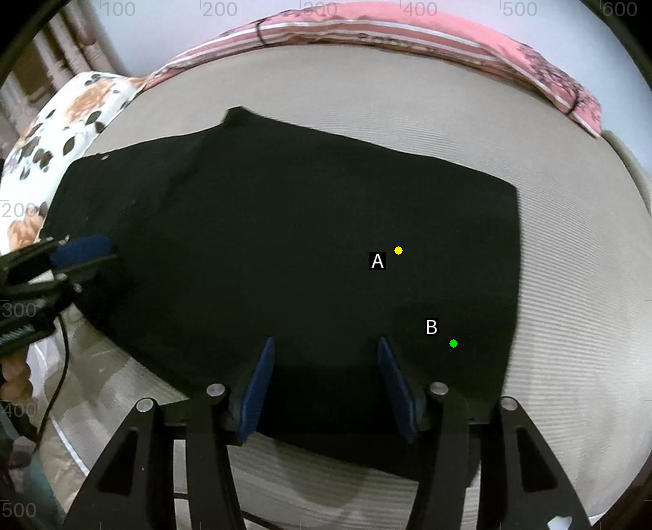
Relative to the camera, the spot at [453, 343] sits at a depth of 12.2 centimeters.
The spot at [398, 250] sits 14.4 centimeters from the camera.
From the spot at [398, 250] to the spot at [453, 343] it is 6.3 centimeters.
